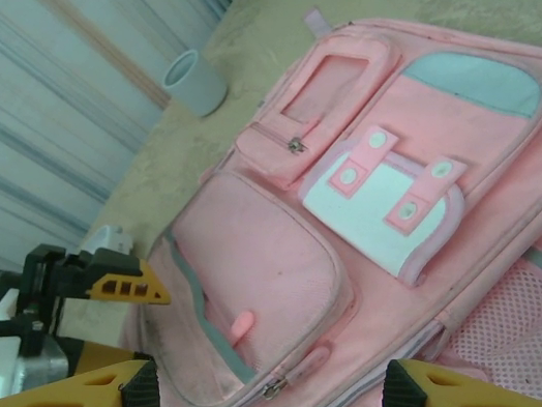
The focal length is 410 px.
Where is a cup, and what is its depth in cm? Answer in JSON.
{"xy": [191, 81], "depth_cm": 59.3}
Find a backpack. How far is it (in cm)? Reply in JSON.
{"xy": [283, 228], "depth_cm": 29.6}
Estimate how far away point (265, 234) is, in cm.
30.6
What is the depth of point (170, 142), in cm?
68.1
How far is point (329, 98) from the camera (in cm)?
35.6
